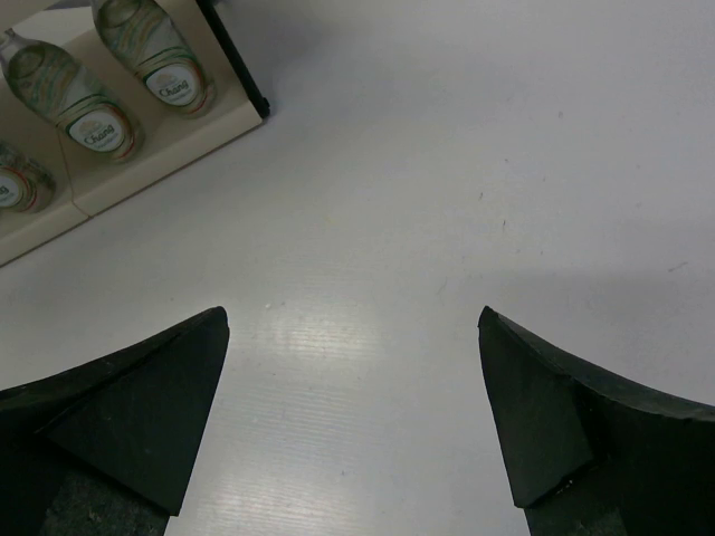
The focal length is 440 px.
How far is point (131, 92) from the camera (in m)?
0.52
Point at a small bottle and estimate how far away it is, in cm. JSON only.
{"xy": [50, 83], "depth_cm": 39.1}
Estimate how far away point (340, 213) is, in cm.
45.1
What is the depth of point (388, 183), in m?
0.45
